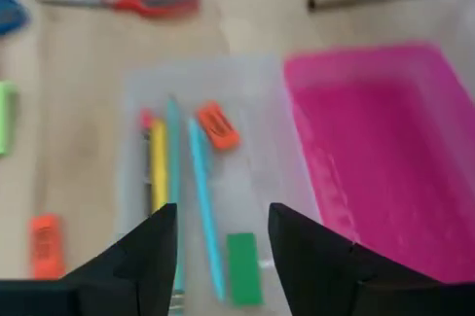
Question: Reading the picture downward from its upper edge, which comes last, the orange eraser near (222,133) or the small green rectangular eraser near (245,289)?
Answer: The small green rectangular eraser

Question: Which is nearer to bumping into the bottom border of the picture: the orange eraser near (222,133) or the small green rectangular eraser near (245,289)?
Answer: The small green rectangular eraser

